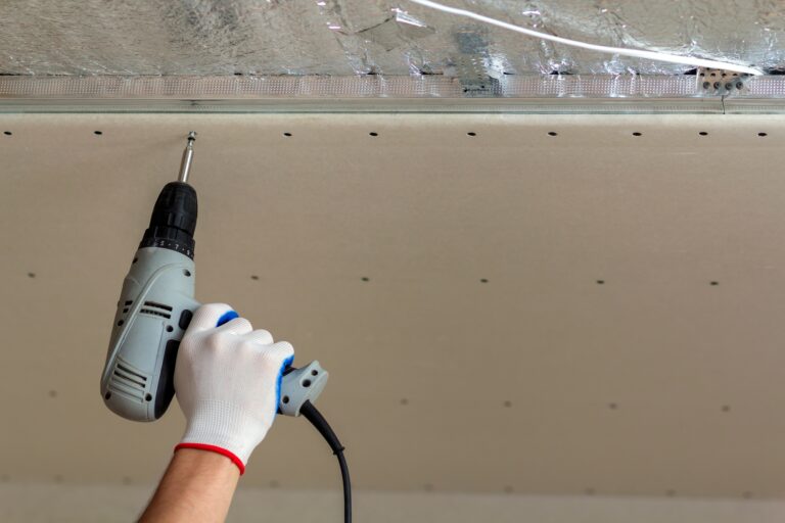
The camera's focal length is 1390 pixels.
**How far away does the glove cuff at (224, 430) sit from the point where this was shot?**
About 1.33 m

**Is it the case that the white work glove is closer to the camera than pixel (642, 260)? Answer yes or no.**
Yes

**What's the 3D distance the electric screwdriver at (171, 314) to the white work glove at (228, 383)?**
About 0.09 m

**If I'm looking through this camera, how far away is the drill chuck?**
About 1.40 m

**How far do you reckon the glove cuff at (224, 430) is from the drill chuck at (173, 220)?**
About 0.22 m

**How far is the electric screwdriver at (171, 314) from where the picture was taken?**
About 1.37 m

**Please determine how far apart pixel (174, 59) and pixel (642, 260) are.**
About 0.58 m

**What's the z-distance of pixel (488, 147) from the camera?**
About 1.45 m

